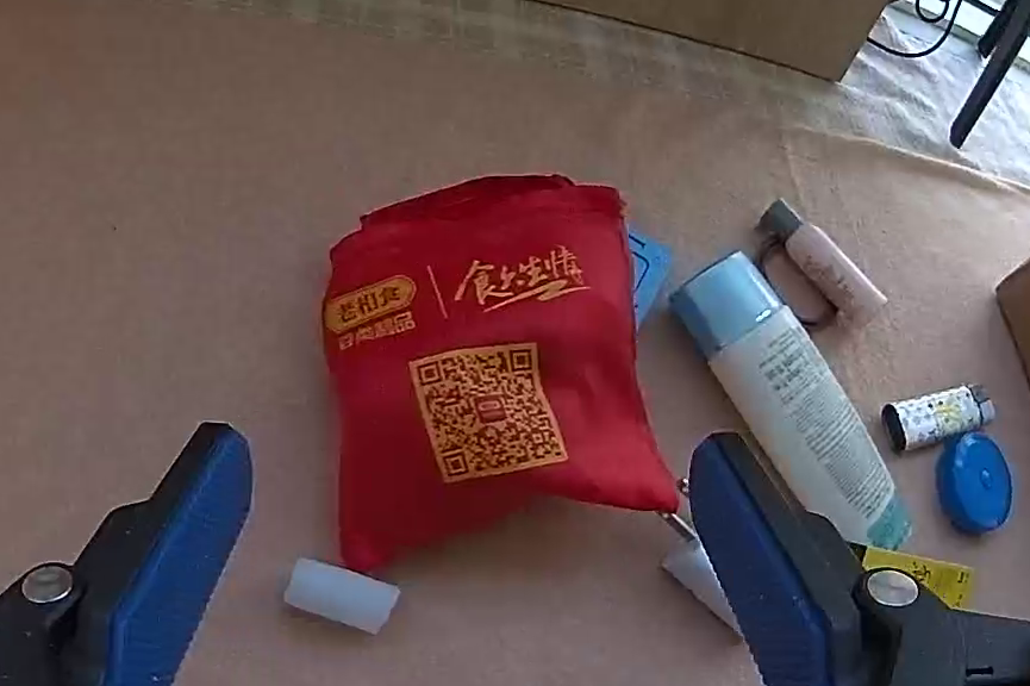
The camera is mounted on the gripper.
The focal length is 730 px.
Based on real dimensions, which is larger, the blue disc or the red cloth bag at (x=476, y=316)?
red cloth bag
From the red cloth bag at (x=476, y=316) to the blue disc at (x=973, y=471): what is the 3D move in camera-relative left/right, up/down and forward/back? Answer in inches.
right: 9.0; down: 3.4; forward: 2.5
